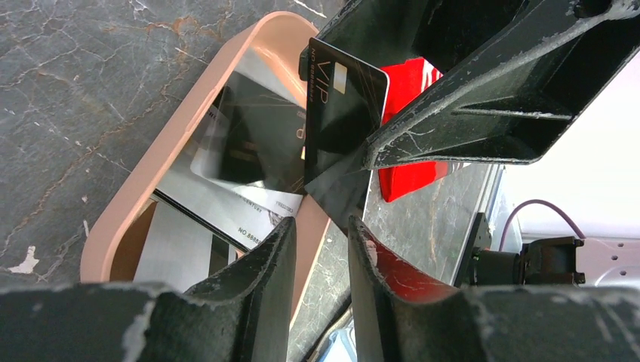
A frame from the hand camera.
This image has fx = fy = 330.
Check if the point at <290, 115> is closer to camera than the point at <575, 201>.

Yes.

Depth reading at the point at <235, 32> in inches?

8.1 inches.

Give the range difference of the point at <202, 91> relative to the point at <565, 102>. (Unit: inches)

1.3 inches.

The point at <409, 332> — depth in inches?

1.9 inches.

